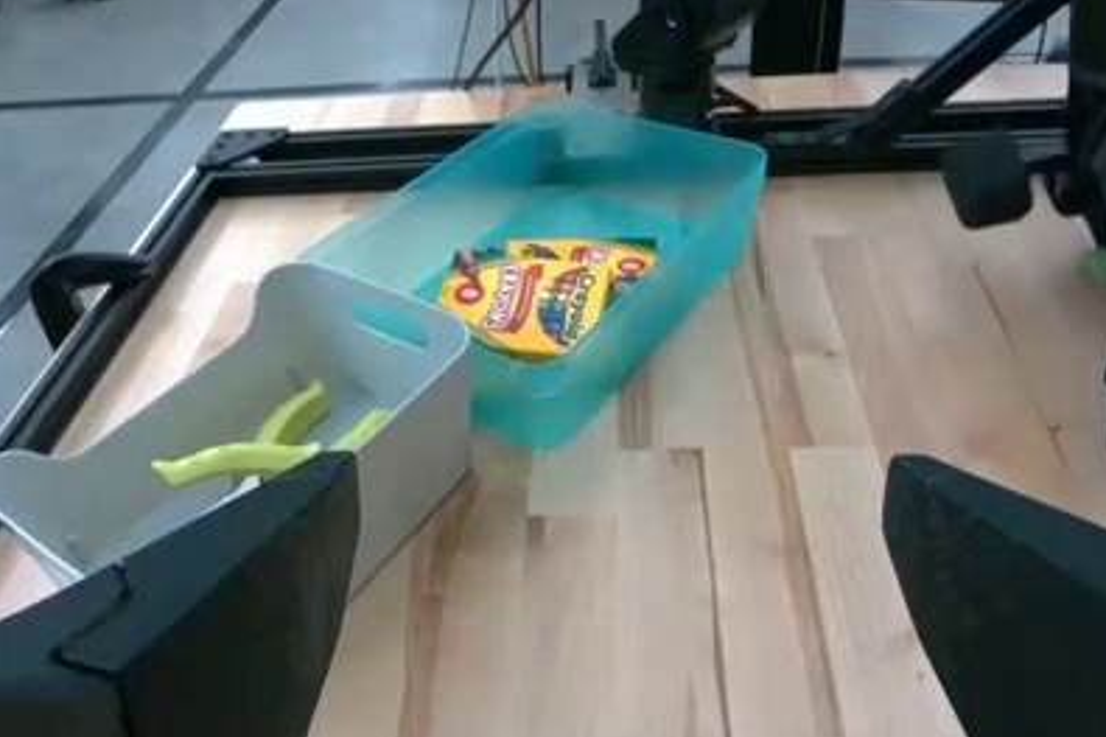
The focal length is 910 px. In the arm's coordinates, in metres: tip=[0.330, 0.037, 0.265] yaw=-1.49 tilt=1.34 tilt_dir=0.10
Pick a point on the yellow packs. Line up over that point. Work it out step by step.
Yellow packs: pixel (544, 290)
Going straight down, the gripper lands: below the image
Error right in the image ≈ -0.027 m
Error up in the image ≈ 0.389 m
Image right, in the arm's axes = (cos(yaw), sin(yaw)) = (cos(-1.49), sin(-1.49)) = (0.081, -0.997)
Image up, in the arm's axes = (-sin(yaw), cos(yaw)) = (0.997, 0.081)
Move = error right · image right + error up · image up = -0.027 · (0.081, -0.997) + 0.389 · (0.997, 0.081) = (0.386, 0.058) m
Goal = tip + move = (0.330, 0.037) + (0.386, 0.058) = (0.716, 0.095) m
Distance to move = √(0.386² + 0.058²) = 0.390 m
Lined up before the move (within 0.02 m)? 0.390 ≥ 0.02, so no
